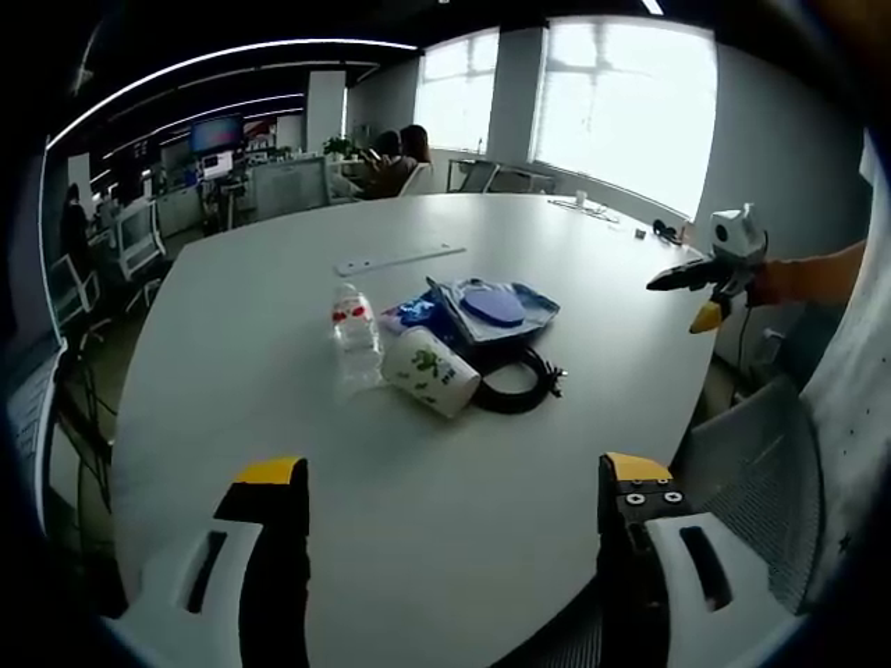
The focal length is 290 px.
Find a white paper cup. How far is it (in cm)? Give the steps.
Pixel: (422, 365)
Edge pixels: (393, 343), (466, 404)
Apparent size = √((466 − 393)² + (404 − 343)²) = 95 px
Physical size ≈ 9.2 cm
Distance = focal length × physical size / apparent size = 290 × 9.2 / 95 = 28.1 cm
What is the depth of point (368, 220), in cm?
82.6
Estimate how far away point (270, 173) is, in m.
1.230
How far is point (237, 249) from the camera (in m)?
0.614
